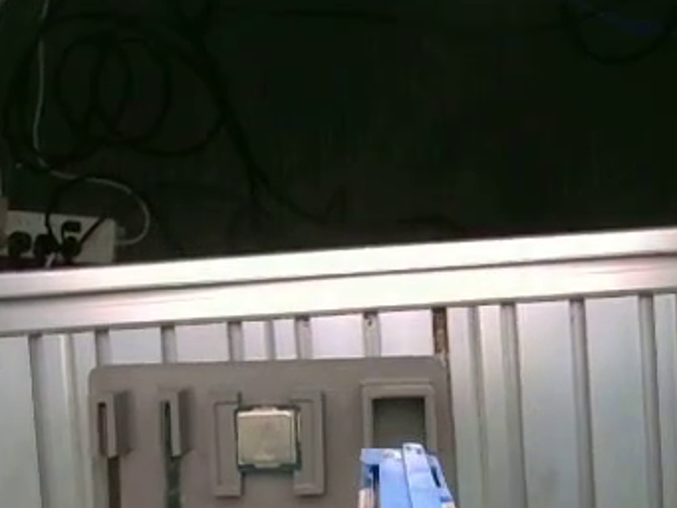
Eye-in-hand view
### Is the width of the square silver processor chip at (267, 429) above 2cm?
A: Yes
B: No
A

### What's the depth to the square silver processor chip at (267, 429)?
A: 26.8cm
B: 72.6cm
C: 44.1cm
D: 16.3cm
C

